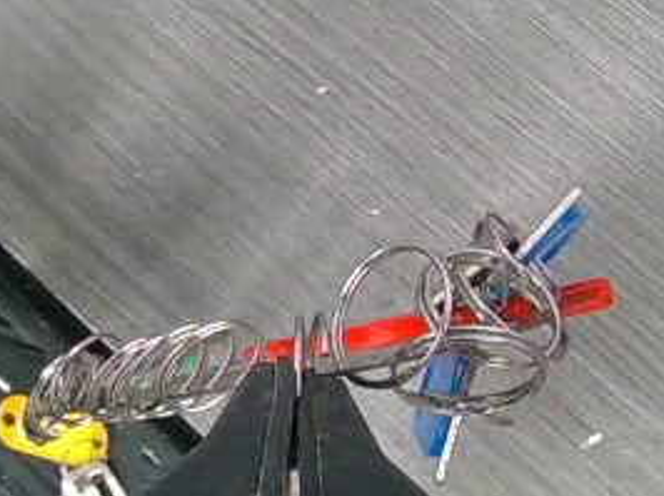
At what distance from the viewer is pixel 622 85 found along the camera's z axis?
339 mm

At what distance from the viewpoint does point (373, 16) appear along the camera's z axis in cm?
35.6

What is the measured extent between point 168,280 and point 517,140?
0.138 metres

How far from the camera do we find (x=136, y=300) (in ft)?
1.219

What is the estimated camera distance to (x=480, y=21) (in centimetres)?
34.9

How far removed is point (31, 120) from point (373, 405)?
172 mm

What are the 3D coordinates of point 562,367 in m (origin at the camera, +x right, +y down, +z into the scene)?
(0.080, 0.042, 0.341)

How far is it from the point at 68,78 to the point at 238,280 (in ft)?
0.340

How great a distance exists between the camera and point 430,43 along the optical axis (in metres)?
0.352

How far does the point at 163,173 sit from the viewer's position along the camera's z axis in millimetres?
370

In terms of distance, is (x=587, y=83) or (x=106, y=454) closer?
(x=587, y=83)

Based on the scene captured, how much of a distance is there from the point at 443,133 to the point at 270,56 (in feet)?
0.230

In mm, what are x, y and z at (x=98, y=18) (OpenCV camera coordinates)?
(-90, -88, 376)

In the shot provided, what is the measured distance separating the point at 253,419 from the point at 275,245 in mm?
244

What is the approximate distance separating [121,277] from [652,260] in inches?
7.64

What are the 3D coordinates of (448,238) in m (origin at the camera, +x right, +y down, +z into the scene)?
(0.041, -0.003, 0.350)

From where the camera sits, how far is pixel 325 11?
14.14 inches

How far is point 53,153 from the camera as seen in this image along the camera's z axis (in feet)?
1.242

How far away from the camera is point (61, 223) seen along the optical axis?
1.240ft
